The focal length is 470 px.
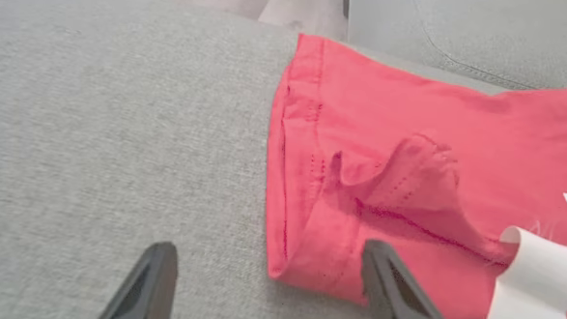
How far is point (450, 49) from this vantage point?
1.953 ft

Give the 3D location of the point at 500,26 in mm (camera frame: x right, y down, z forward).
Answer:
(279, -169, 641)

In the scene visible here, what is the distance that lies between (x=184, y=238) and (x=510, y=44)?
1.851 ft

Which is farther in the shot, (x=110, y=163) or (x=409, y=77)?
(x=409, y=77)

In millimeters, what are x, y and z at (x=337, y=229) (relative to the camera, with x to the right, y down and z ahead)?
(18, 23, 156)

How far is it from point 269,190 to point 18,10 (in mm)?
218

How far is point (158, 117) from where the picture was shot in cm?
21.8

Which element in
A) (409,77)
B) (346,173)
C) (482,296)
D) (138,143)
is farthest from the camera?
(409,77)

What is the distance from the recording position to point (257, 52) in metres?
0.312

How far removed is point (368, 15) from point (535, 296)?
0.916 meters

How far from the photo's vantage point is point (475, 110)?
30.0 centimetres

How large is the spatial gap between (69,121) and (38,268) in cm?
8.1

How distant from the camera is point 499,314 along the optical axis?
15.0 centimetres

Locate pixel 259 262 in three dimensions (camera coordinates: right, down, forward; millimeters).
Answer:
(-8, 36, 160)

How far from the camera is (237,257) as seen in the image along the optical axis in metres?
0.160

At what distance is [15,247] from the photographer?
144 millimetres

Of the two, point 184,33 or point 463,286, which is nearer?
point 463,286

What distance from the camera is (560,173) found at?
249mm

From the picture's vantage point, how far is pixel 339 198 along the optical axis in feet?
0.564

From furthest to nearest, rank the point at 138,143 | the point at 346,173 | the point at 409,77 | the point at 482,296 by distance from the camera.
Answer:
the point at 409,77, the point at 138,143, the point at 346,173, the point at 482,296

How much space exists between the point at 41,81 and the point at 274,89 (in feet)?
0.387

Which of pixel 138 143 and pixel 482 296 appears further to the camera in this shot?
pixel 138 143

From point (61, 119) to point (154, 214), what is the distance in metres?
0.070
